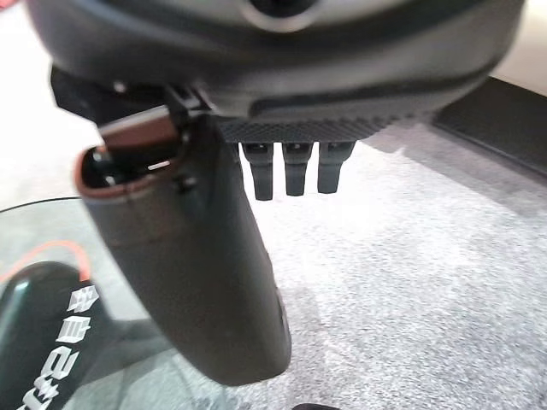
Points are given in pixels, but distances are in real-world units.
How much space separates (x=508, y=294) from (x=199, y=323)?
26.47 inches

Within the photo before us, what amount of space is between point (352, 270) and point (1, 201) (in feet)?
4.111

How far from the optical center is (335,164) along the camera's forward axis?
0.123 metres

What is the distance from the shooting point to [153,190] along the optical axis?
56mm

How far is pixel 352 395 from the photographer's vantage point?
475 mm

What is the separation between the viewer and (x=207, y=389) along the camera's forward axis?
0.515 m

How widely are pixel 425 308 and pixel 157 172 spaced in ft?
2.010

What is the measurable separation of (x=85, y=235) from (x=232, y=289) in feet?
1.082

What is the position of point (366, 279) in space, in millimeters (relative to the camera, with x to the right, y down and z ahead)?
(208, 147, 572)

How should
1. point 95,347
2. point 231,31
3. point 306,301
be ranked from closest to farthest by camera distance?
1. point 231,31
2. point 95,347
3. point 306,301

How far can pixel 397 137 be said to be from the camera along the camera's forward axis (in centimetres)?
76.9

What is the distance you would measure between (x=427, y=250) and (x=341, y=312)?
244 millimetres

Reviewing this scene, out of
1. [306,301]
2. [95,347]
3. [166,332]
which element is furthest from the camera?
[306,301]

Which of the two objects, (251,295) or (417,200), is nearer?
(251,295)

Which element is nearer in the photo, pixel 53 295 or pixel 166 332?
pixel 166 332

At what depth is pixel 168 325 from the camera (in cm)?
7.8

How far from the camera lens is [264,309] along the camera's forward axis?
0.090 metres

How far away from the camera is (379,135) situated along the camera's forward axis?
2.569ft

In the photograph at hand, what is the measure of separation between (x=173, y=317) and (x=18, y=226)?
0.415m

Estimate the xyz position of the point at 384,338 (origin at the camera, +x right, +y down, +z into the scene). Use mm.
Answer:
(221, 249, 511)

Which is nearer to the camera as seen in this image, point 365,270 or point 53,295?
point 53,295

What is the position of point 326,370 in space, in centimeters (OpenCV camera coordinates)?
(10.5, 30.6, 50.1)

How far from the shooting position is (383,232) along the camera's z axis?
0.623 metres
